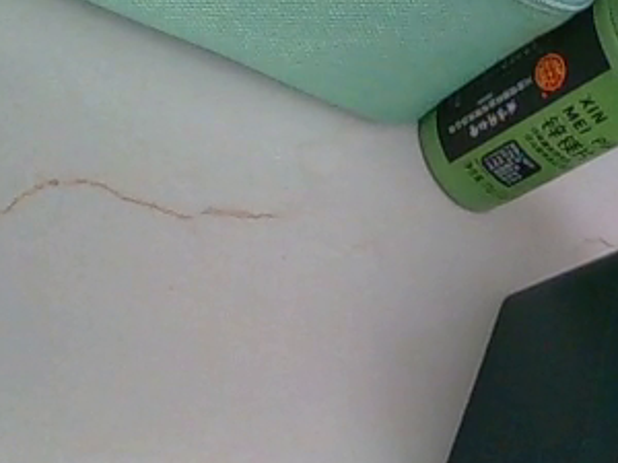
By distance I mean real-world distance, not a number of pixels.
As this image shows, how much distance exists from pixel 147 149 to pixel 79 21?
0.04m

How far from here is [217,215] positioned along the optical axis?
0.24 meters

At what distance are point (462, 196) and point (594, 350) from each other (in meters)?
0.09

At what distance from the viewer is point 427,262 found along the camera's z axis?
0.29 m

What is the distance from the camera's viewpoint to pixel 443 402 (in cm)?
27.0

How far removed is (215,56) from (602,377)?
0.508 ft

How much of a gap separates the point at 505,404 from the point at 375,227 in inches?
2.95

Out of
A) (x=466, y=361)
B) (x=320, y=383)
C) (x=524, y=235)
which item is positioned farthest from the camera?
(x=524, y=235)

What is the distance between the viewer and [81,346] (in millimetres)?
203

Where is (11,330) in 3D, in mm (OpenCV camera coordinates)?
(-69, 23, 195)

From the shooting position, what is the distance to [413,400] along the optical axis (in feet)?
0.86

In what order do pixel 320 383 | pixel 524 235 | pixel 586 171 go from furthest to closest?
1. pixel 586 171
2. pixel 524 235
3. pixel 320 383

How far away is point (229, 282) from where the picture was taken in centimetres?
23.7

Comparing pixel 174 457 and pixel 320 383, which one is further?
pixel 320 383

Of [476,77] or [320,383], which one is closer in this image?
[320,383]

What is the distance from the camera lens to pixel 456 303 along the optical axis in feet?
0.96

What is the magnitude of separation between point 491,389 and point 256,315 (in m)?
0.09

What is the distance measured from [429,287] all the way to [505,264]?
0.159 feet

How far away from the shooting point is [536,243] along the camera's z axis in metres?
0.34

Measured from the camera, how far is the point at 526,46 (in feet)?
0.90

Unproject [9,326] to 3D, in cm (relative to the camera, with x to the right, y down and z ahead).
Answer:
(-6.9, 2.2, 19.5)

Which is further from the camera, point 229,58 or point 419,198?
point 419,198

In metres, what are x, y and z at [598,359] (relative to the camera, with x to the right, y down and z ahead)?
(0.088, 0.039, 0.237)
